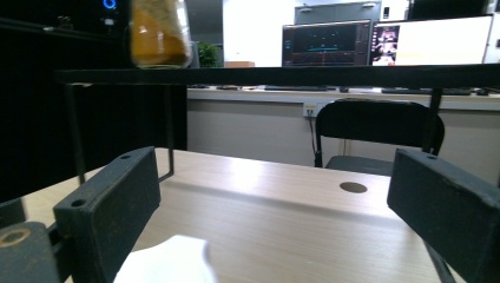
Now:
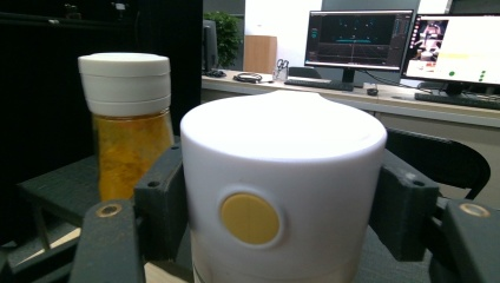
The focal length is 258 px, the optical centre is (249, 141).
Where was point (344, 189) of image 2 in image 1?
out of view
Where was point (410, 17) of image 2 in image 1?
[369, 25]
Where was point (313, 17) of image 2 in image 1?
[285, 31]
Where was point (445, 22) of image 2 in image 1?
[397, 28]
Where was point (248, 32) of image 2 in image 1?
[227, 59]
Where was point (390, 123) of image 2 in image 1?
hidden
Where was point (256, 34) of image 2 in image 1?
[235, 60]
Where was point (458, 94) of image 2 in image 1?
[417, 89]
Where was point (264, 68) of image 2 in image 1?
hidden
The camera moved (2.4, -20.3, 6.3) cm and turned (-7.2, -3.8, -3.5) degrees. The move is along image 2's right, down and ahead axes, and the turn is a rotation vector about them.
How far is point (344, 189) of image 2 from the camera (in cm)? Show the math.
Same point in image 1: out of view, so can't triangulate
Depth ≈ 6.1 cm
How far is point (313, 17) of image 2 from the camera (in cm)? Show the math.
Same point in image 1: (285, 31)
Lens distortion: small
Without the rotation = (285, 31) rotated by (7.2, 3.8, 3.5) degrees = (314, -8)
Parallax in y = -8 − 17 = -25 px
Pixels from centre = -8 − 141 = -149 px
Depth = (focal length × move down − pixels from centre × move ahead) / parallax = (258 × (-20.3) − (-149) × 6.3) / (-25) = (-5237.4 − (-938.7)) / (-25) = -4298.7 / (-25) = 171.9 cm
